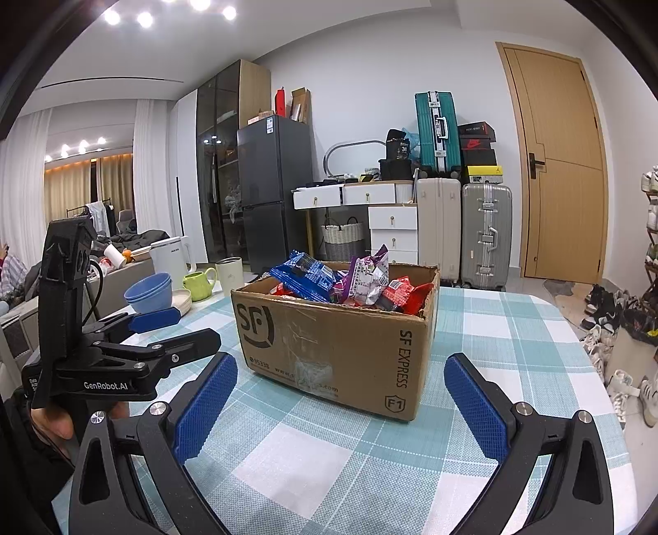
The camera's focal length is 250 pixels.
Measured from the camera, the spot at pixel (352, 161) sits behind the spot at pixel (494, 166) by 0.88 metres.
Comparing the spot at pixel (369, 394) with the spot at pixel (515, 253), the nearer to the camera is the spot at pixel (369, 394).
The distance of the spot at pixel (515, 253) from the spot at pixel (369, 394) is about 2.58 metres.
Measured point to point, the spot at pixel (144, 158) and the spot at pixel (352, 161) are 3.19 metres apart.
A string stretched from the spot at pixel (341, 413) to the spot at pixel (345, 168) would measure 2.66 metres.
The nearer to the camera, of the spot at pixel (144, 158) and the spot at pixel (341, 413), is the spot at pixel (341, 413).
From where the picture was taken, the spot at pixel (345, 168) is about 2.51 metres away.
